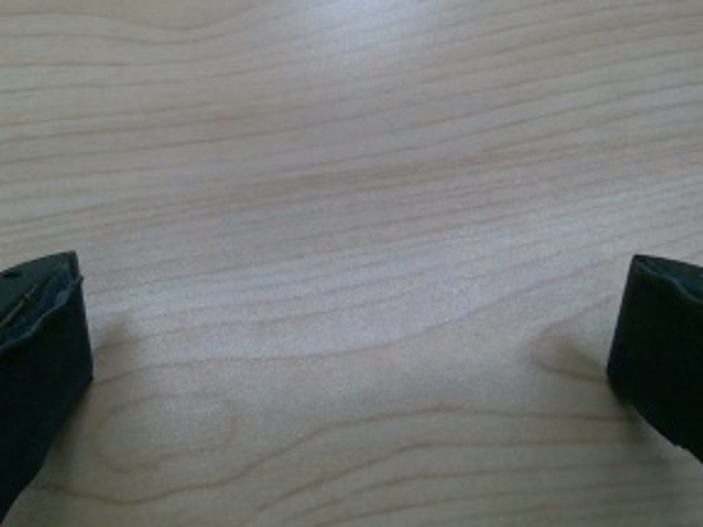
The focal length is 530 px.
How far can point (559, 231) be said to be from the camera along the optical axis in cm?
11.3

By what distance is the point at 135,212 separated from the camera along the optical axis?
0.351ft

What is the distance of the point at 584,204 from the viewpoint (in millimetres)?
117

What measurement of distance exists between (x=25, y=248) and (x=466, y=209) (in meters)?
0.09

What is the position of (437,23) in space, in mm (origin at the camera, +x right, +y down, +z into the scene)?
(21, -60, 135)

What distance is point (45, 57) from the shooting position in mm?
122

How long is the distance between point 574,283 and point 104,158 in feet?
0.33

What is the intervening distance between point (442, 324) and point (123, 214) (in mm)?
68

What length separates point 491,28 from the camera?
0.14 metres

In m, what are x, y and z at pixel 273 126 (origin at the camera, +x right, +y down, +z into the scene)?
(-0.018, -0.031, 0.119)

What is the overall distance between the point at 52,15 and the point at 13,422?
111mm

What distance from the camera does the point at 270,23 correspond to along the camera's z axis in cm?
13.2

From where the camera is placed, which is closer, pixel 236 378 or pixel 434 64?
pixel 236 378

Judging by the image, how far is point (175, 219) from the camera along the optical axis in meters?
0.11

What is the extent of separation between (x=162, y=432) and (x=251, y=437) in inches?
0.61

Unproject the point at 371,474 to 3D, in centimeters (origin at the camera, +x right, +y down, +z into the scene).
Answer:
(0.3, 3.5, 9.0)

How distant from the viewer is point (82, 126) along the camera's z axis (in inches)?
4.51

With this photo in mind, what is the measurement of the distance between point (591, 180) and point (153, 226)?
3.67 inches

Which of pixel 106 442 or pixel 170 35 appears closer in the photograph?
pixel 106 442

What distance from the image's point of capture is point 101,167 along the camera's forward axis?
11.1cm

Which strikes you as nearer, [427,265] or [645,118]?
[427,265]
